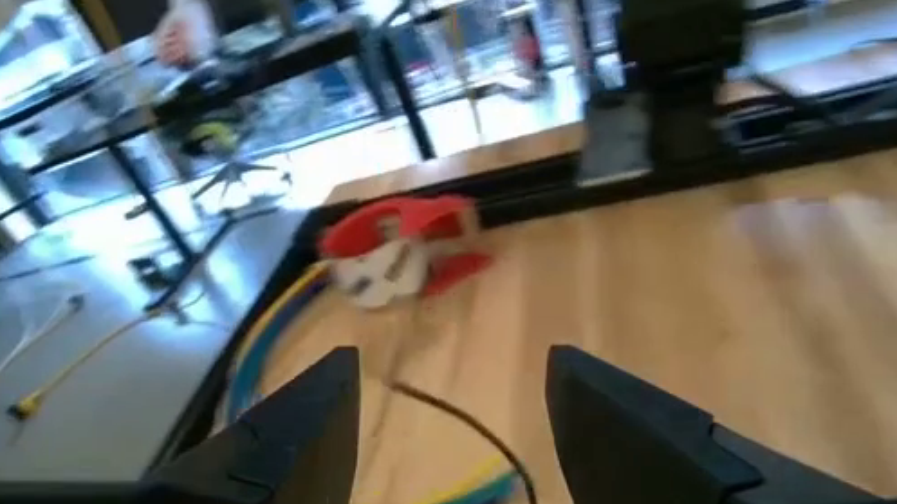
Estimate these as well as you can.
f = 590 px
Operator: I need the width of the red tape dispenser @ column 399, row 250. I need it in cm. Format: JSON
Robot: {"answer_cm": 8.6}
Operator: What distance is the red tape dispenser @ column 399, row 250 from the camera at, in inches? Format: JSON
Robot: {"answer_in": 18.2}
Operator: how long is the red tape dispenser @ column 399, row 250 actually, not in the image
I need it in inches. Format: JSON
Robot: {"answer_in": 4.9}
